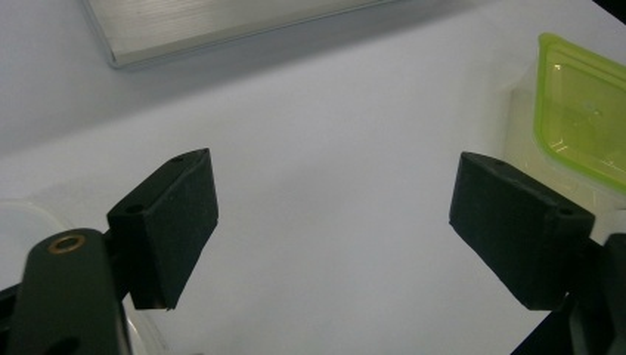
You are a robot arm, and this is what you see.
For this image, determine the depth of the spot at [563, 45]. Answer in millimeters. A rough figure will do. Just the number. 284
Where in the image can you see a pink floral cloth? Not in this picture.
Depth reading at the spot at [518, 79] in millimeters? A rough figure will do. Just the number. 336
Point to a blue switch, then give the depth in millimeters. Not visible.
